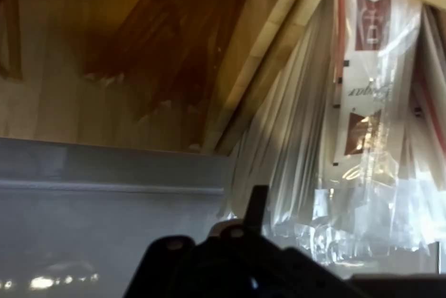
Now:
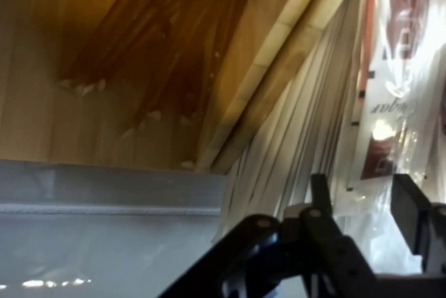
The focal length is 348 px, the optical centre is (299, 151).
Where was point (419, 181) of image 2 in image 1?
[391, 154]
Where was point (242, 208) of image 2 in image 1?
[242, 184]
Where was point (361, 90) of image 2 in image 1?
[339, 76]
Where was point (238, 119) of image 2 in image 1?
[238, 104]
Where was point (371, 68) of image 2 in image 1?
[345, 57]
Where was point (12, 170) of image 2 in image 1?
[44, 152]
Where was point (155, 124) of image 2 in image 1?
[166, 112]
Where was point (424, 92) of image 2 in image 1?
[393, 79]
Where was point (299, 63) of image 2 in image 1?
[287, 55]
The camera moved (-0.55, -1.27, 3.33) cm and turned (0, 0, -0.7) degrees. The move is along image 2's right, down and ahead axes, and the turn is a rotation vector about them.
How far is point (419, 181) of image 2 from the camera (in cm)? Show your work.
In image 1: (391, 154)
Lens distortion: small
Without the rotation = (391, 154) rotated by (0, 0, 0.7) degrees = (391, 155)
Parallax in x = 391 − 419 = -28 px
Pixels from centre = 391 − 299 = 92 px
Depth = (focal length × move right − pixels from centre × move ahead) / parallax = (348 × (-0.55) − 92 × 3.33) / (-28) = (-191.4 − 306.36) / (-28) = -497.76 / (-28) = 17.8 cm
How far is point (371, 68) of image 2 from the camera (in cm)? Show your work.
In image 1: (345, 57)
Lens distortion: small
Without the rotation = (345, 57) rotated by (0, 0, 0.7) degrees = (346, 58)
Parallax in x = 346 − 371 = -25 px
Pixels from centre = 346 − 299 = 47 px
Depth = (focal length × move right − pixels from centre × move ahead) / parallax = (348 × (-0.55) − 47 × 3.33) / (-25) = (-191.4 − 156.51) / (-25) = -347.91 / (-25) = 13.9 cm
